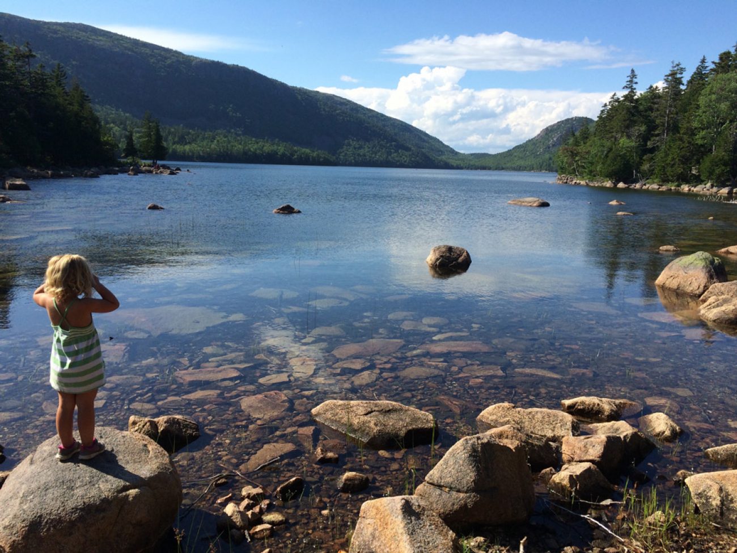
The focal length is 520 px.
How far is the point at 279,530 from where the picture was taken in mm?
5871

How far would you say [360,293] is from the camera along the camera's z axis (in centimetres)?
1728

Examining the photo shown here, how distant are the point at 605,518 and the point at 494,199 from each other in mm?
74800

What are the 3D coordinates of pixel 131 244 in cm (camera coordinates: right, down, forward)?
(-1191, -160, 2617)

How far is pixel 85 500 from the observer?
16.8 ft

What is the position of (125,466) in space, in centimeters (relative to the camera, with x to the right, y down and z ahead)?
(-262, 205, 562)

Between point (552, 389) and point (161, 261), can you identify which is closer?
point (552, 389)

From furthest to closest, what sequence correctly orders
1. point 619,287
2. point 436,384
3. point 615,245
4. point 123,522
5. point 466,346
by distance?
1. point 615,245
2. point 619,287
3. point 466,346
4. point 436,384
5. point 123,522

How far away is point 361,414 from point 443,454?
1399mm

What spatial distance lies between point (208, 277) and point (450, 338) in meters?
10.1

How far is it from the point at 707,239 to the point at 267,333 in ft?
108

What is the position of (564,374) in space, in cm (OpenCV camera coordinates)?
(415, 208, 1103)

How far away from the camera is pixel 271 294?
55.0ft

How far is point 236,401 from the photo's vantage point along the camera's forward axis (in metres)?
9.16

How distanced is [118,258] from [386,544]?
2064 centimetres

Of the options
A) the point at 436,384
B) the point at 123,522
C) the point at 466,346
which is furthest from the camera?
the point at 466,346

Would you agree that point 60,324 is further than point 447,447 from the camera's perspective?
No

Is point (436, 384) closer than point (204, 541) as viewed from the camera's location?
No

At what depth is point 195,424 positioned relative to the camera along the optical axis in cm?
804

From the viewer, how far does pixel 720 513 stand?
228 inches

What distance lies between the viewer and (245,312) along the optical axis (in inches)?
578

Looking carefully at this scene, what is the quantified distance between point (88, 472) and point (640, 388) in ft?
31.9

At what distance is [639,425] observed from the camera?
8766mm
